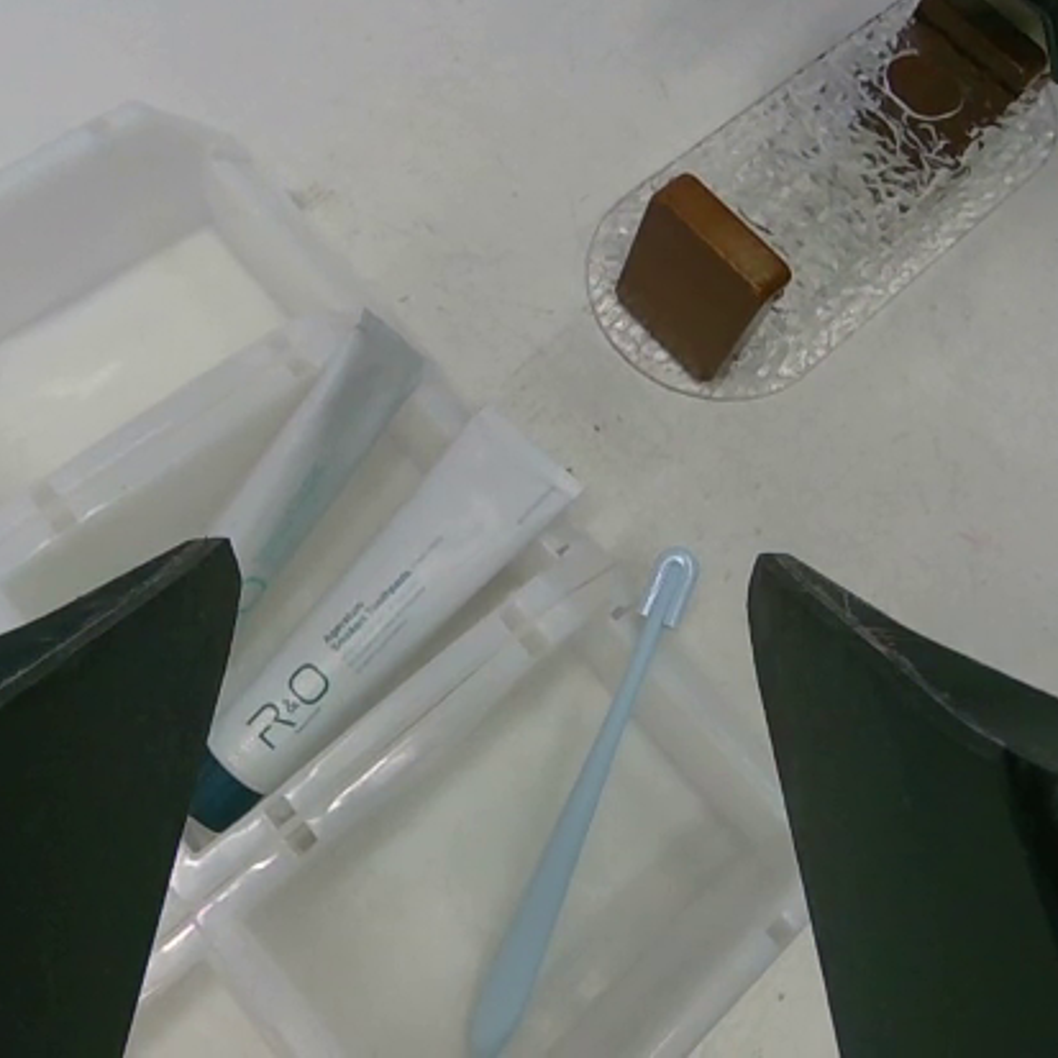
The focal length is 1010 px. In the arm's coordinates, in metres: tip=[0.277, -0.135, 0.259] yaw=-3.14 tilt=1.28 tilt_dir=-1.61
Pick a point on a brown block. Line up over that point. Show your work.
Brown block: pixel (700, 275)
Going straight down, the gripper lands at: (445, 722)
Offset right in the image ~ 0.091 m
Offset up in the image ~ 0.171 m
Image right, in the arm's axes = (cos(yaw), sin(yaw)) = (cos(-3.14), sin(-3.14)) = (-1.000, -0.002)
Image up, in the arm's axes = (-sin(yaw), cos(yaw)) = (0.002, -1.000)
Move = offset right * image right + offset up * image up = 0.091 * (-1.000, -0.002) + 0.171 * (0.002, -1.000) = (-0.091, -0.171) m
Target = tip + move = (0.277, -0.135) + (-0.091, -0.171) = (0.186, -0.306) m
Distance to move = sqrt((-0.091)**2 + (-0.171)**2) = 0.194 m
Lined up before the move (within 0.02 m)? 0.194 >= 0.02, so no
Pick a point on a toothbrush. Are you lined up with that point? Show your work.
Toothbrush: pixel (508, 987)
Going straight down, the gripper lands at: (445, 722)
Offset right in the image ~ 0.027 m
Offset up in the image ~ -0.079 m
Image right, in the arm's axes = (cos(yaw), sin(yaw)) = (cos(-3.14), sin(-3.14)) = (-1.000, -0.002)
Image up, in the arm's axes = (-sin(yaw), cos(yaw)) = (0.002, -1.000)
Move = offset right * image right + offset up * image up = 0.027 * (-1.000, -0.002) + (-0.079) * (0.002, -1.000) = (-0.027, 0.079) m
Target = tip + move = (0.277, -0.135) + (-0.027, 0.079) = (0.250, -0.056) m
Distance to move = sqrt((-0.027)**2 + 0.079**2) = 0.083 m
Lined up (within 0.02 m)? 0.083 >= 0.02, so no
